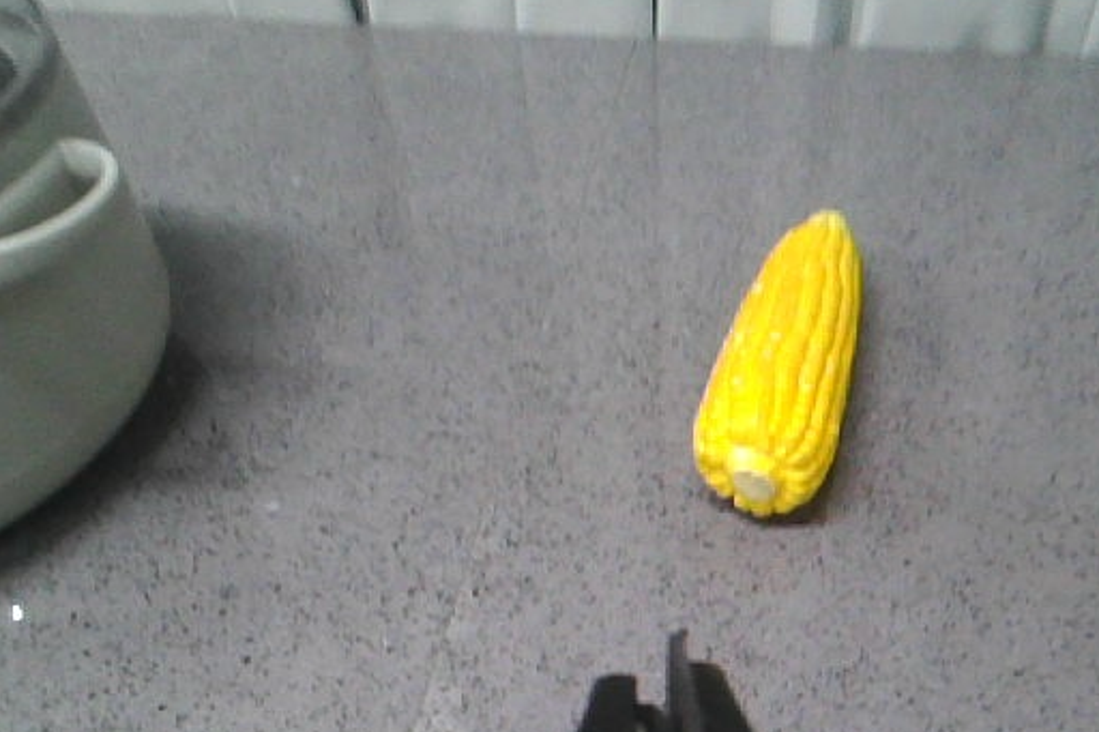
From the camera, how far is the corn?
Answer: 0.372 m.
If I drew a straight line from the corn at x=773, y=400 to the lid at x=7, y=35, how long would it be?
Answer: 0.297 m.
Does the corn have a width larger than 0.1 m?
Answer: No.
